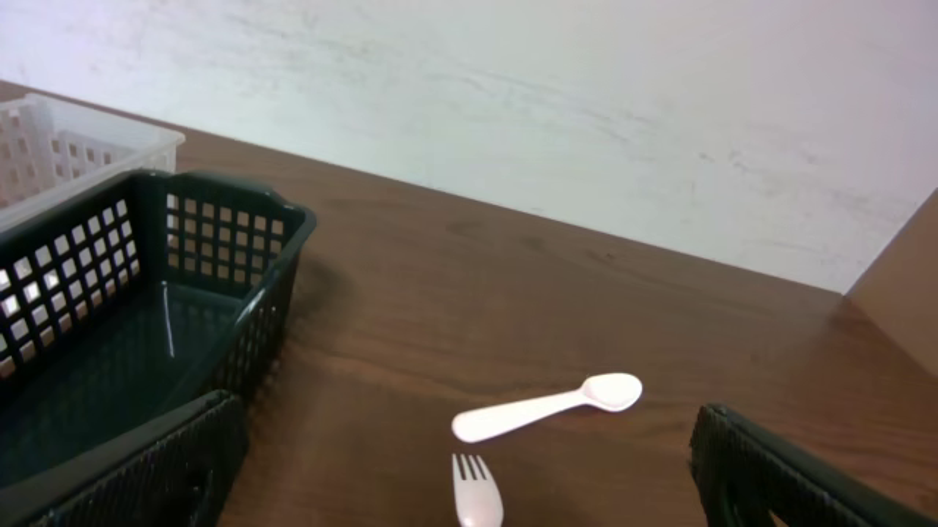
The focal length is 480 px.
<question>How far forward, along the gripper's axis, is the black basket @ [148, 271] from the tips of the jaws (m)? Format: JSON</question>
<answer>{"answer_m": 0.226}</answer>
<question>In order to align with the white fork, should the arm translate left or right? Format: JSON</question>
<answer>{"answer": "right"}</answer>
<question>can u tell if the spoon handle is left or right of gripper
Format: JSON</question>
<answer>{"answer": "right"}</answer>
<question>How much farther forward along the tool axis is the white fork than the fingertips (m)? Format: JSON</question>
<answer>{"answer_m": 0.108}</answer>
<question>Which way to the black basket @ [148, 271] from the tool tip, left or right? Format: JSON</question>
<answer>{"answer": "left"}</answer>
<question>Quick one: lateral offset from the jaws to the white spoon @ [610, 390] (m)? Format: JSON Use signs: + is left.</question>
<answer>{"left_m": -0.109}</answer>
<question>Project the fingertip-to-spoon handle vector onto the approach axis: how long is it (m)? Format: JSON</question>
<answer>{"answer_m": 0.166}</answer>
